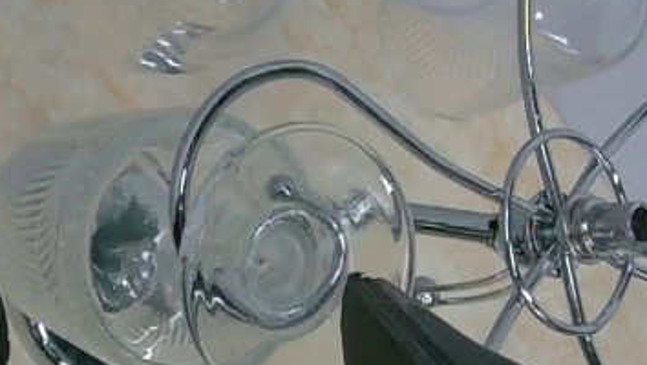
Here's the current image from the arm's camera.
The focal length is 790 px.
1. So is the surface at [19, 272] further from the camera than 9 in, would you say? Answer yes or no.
Yes
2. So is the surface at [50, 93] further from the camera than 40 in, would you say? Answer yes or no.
No
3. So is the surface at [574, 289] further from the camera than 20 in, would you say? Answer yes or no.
No
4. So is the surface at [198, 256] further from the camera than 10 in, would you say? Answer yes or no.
No
